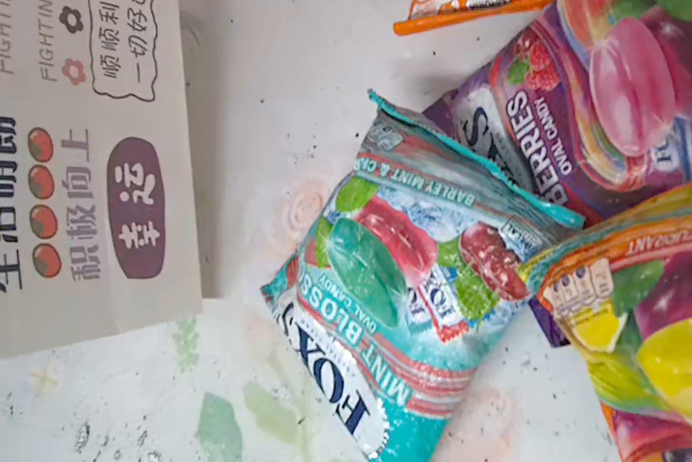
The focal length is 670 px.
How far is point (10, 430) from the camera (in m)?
0.479
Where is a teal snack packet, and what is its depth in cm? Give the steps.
Pixel: (398, 294)
Edge pixels: (331, 409), (479, 157)
Size in the image = sqrt((479 - 331)^2 + (409 - 157)^2) = 292 px
True size ≈ 13.2 cm
Distance from the camera = focal length * true size / size in the image = 670 * 13.2 / 292 = 30.3 cm
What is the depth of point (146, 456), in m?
0.410
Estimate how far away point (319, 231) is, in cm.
31.8
